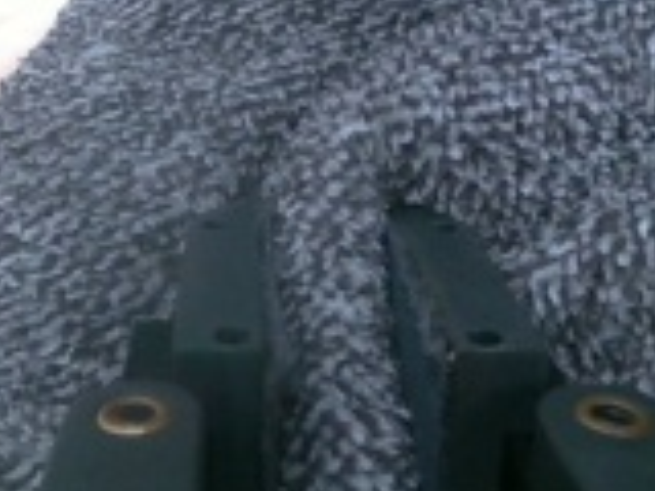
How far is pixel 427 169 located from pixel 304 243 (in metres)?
0.015

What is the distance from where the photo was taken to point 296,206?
0.088 metres

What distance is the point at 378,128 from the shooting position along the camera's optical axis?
0.294 feet

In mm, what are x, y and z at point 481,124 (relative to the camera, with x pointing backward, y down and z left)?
(-91, -12, -15)

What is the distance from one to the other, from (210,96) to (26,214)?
0.024 meters

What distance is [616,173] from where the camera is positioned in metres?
0.091

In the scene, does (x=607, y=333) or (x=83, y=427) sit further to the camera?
(x=607, y=333)

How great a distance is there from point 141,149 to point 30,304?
0.020 meters

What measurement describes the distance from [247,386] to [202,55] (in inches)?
1.78

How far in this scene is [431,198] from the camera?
0.296ft

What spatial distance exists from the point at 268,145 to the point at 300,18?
17 mm

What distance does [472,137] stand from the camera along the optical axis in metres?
0.090

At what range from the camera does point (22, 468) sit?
3.07 inches

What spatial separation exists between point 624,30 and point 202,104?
4.5 centimetres

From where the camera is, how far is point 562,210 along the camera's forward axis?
0.090m

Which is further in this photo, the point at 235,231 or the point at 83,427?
the point at 235,231

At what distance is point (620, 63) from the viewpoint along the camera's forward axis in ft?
0.311

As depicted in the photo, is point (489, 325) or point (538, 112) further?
point (538, 112)

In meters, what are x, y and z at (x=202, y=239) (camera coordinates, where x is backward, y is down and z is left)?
(-0.084, -0.001, 0.012)

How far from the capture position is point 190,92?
9.7cm

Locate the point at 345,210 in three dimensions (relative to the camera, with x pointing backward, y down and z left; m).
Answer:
(-0.087, -0.003, -0.002)
